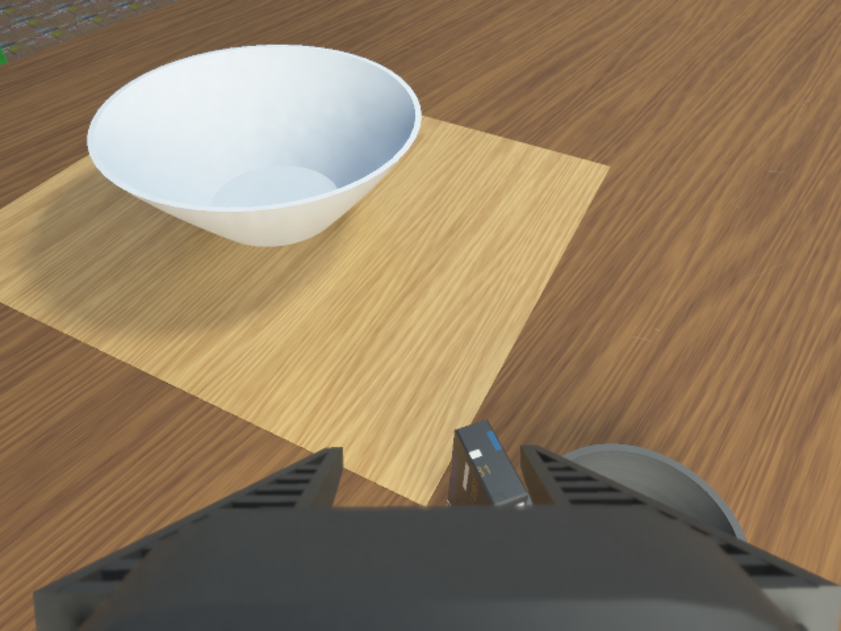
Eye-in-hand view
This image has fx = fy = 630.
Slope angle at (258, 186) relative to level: 0 degrees
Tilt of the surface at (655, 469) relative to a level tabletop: 78 degrees
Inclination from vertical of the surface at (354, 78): 36 degrees
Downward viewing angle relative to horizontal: 46 degrees
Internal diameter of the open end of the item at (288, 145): 213 mm
